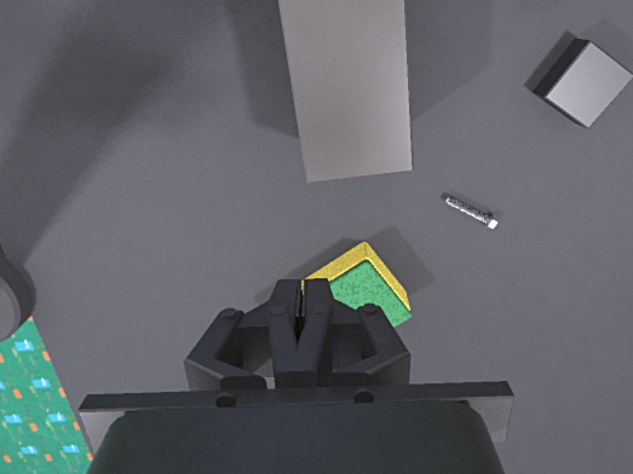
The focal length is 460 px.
the block @ (349, 67) distance from viewpoint:
220 mm.
camera-to-bolt @ (472, 212) distance:
333 mm.
distance from camera to the spot at pixel (594, 84):
276 mm.
depth of the spot at pixel (368, 300):
338 mm.
the bolt @ (472, 212) ↔ the spot at pixel (407, 116) distance:
131 mm.
